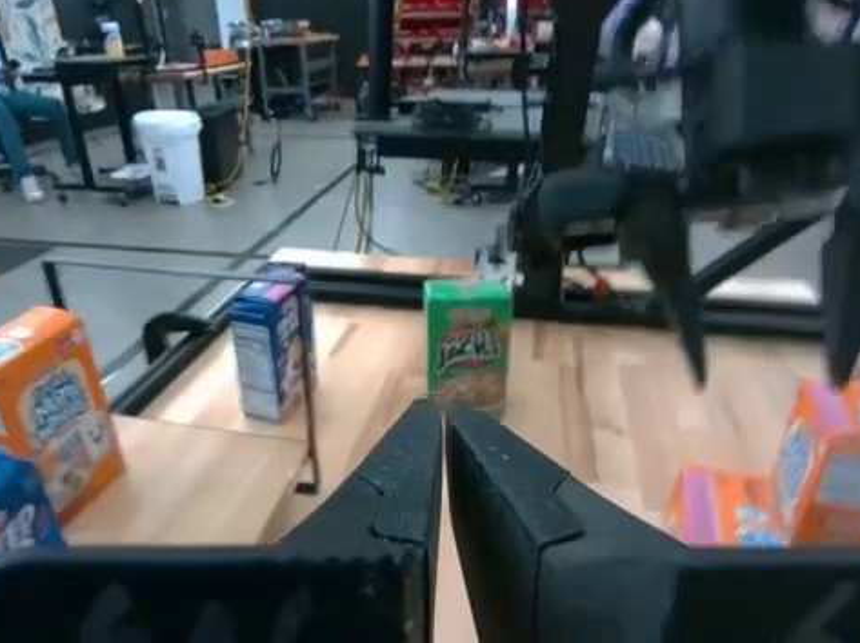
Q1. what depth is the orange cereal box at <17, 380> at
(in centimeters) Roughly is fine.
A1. 33 centimeters

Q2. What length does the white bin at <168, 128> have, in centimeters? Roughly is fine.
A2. 61 centimeters

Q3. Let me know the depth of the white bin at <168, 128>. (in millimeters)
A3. 3910 millimeters

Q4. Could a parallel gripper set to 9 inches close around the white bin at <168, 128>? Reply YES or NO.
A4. NO

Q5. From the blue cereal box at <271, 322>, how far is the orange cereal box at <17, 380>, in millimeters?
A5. 206 millimeters

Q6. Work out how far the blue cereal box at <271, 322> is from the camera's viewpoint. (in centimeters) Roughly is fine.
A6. 50 centimeters

